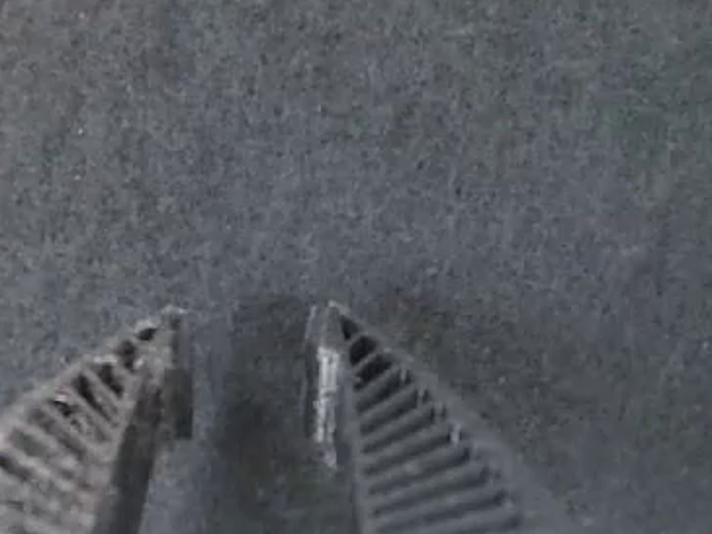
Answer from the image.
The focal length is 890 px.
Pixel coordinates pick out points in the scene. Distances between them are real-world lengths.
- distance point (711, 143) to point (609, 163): 15 millimeters.
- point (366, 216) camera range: 134 millimeters.
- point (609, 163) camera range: 137 millimeters.
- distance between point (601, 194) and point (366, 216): 35 millimeters.
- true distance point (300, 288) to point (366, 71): 35 millimeters.
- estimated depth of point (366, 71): 135 millimeters.
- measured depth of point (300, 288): 133 millimeters.
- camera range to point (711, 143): 139 millimeters.
